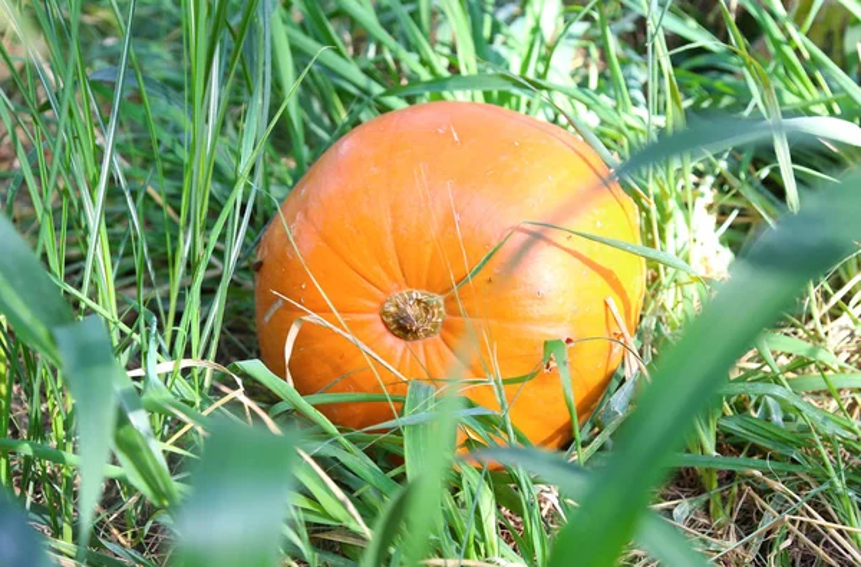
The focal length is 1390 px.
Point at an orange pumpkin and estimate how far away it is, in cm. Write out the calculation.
Position in the image: (431, 246)
Edges: (259, 272), (640, 260)
Span in pixels = √((640 - 259)² + (272 - 260)²) = 381 px
Physical span ≈ 24.6 cm
Distance from the camera = focal length · physical span / span in pixels = 1390 · 24.6 / 381 = 89.7 cm
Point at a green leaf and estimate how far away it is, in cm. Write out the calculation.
Position in the image: (91, 405)
Edges: (85, 549), (88, 319)
Span in pixels = √((88 - 85)² + (549 - 319)²) = 230 px
Physical span ≈ 9.8 cm
Distance from the camera = focal length · physical span / span in pixels = 1390 · 9.8 / 230 = 59.2 cm
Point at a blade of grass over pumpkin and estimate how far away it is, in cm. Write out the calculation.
Position in the image: (587, 236)
Edges: (490, 250), (699, 276)
Span in pixels = √((699 - 490)² + (276 - 250)²) = 211 px
Physical span ≈ 13.2 cm
Distance from the camera = focal length · physical span / span in pixels = 1390 · 13.2 / 211 = 87.0 cm
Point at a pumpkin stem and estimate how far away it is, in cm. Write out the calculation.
Position in the image: (413, 315)
Edges: (380, 313), (444, 315)
Span in pixels = √((444 - 380)² + (315 - 313)²) = 64 px
Physical span ≈ 4.1 cm
Distance from the camera = focal length · physical span / span in pixels = 1390 · 4.1 / 64 = 89.0 cm
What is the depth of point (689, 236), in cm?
102.0
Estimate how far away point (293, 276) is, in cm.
91.4
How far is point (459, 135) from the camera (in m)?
0.910
